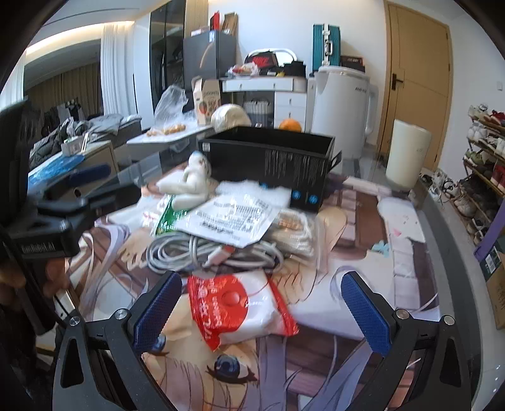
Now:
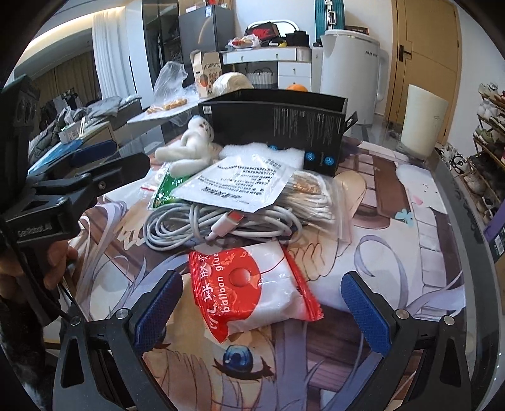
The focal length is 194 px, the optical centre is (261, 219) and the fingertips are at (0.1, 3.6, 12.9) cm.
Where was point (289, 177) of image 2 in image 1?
[275, 215]
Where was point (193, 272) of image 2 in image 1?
[191, 293]
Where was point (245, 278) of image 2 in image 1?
[235, 299]
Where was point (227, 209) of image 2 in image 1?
[221, 243]
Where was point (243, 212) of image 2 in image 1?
[234, 247]
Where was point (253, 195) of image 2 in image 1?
[243, 232]
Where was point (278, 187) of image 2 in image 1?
[264, 225]
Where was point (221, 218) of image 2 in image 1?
[216, 250]
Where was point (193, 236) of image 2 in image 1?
[192, 263]
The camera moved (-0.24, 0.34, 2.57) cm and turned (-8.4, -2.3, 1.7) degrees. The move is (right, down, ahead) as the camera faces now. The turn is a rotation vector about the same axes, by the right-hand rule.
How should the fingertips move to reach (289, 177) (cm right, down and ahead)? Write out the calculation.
Match in image 1: (275, 215)
Lens distortion: too large to triangulate
Depth ≈ 13.2 cm
Right of the camera = (x - centre x) · depth / focal length = (289 - 261) · 13.2 / 194 = 1.9 cm
Down from the camera = (y - centre y) · depth / focal length = (177 - 219) · 13.2 / 194 = -2.9 cm
Offset = (right, down, depth) - fingertips = (1.9, -2.9, 13.2) - (0.1, 3.6, 12.9) = (1.8, -6.5, 0.3) cm
Would the fingertips close on that exact spot? no
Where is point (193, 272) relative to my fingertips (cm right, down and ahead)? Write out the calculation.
Match in image 1: (191, 293)
Lens distortion: too large to triangulate
Depth ≈ 11.0 cm
Right of the camera ≈ -4.1 cm
Down from the camera ≈ 3.3 cm
Offset = (right, down, depth) - fingertips = (-4.1, 3.3, 11.0) - (0.1, 3.6, 12.9) = (-4.2, -0.3, -1.9) cm
Would the fingertips close on that exact spot? maybe
